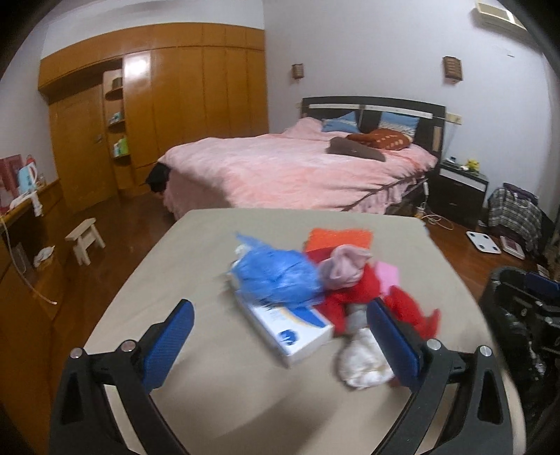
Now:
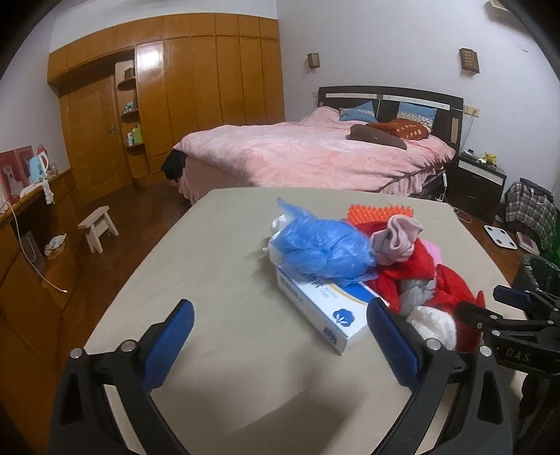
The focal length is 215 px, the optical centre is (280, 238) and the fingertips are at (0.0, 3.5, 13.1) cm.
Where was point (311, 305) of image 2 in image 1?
[261, 326]
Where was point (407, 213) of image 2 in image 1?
[362, 238]
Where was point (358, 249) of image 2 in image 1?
[305, 277]
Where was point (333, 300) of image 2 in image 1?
[280, 322]
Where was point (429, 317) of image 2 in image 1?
[370, 339]
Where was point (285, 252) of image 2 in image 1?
[241, 280]
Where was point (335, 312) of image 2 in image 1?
[281, 332]
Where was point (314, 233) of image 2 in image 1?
[264, 265]
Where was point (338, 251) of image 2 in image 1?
[284, 280]
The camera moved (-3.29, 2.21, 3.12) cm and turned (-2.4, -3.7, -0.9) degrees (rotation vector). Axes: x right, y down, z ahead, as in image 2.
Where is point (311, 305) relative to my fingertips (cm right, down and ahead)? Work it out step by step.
In image 1: (261, 326)
Lens distortion: small
Without the rotation = (261, 326) rotated by (2.4, 3.7, 0.9) degrees = (274, 315)
Parallax in x = 274 - 311 = -37 px
Pixels from centre = 274 - 280 = -6 px
Depth = (focal length × move right - pixels from centre × move ahead) / parallax = (215 × (-3.29) - (-6) × 3.12) / (-37) = (-707.35 - (-18.72)) / (-37) = -688.63 / (-37) = 18.6 cm
Right of the camera ≈ 2.8 cm
Down from the camera ≈ 6.1 cm
From the fingertips = (right, down, depth) - fingertips = (2.8, 6.1, 18.6) - (0.0, 3.5, 13.1) = (2.8, 2.6, 5.5) cm
Between the fingers? no
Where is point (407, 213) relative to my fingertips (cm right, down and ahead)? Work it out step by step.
In image 1: (362, 238)
Lens distortion: too large to triangulate
Depth by eye ≈ 27.6 cm
Right of the camera ≈ 18.8 cm
Down from the camera ≈ -3.7 cm
From the fingertips = (right, down, depth) - fingertips = (18.8, -3.7, 27.6) - (0.0, 3.5, 13.1) = (18.8, -7.2, 14.5) cm
Between the fingers? no
